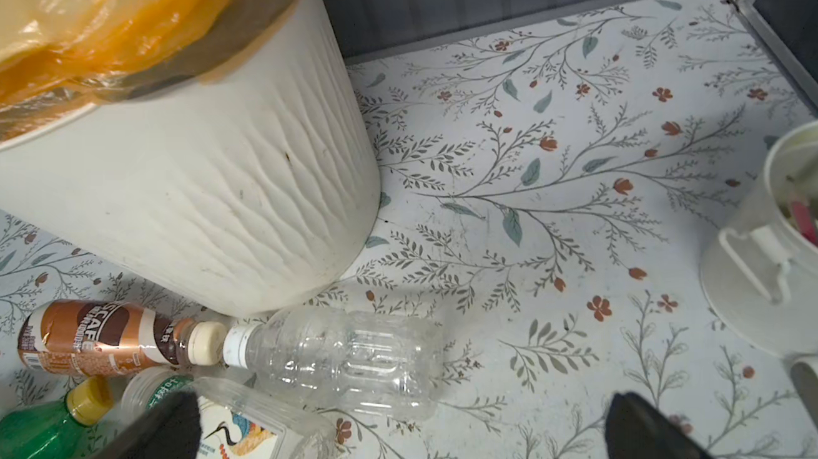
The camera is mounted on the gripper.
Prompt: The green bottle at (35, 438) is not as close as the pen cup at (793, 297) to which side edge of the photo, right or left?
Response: right

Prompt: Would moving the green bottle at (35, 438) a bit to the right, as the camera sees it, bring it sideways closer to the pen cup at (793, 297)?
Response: yes

